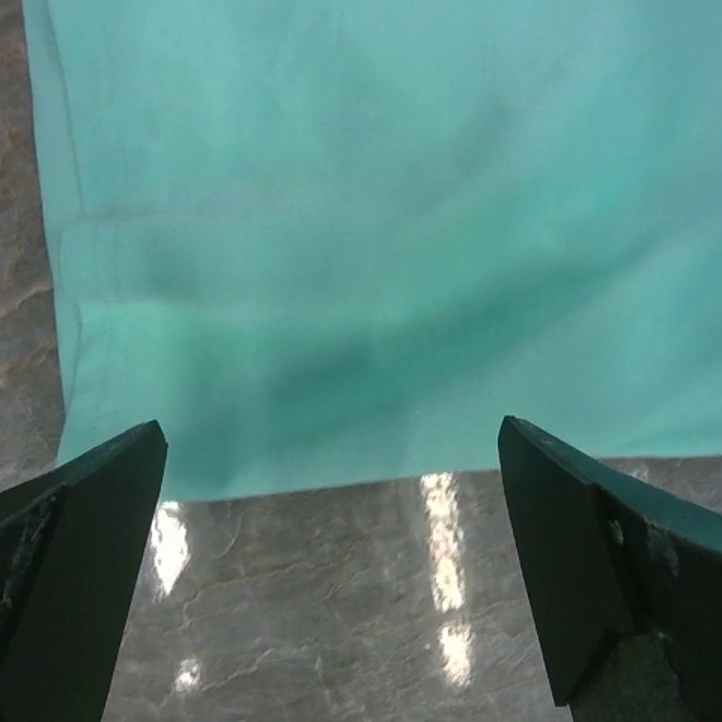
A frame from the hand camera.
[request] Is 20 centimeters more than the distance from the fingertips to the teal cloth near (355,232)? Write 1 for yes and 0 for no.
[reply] 1
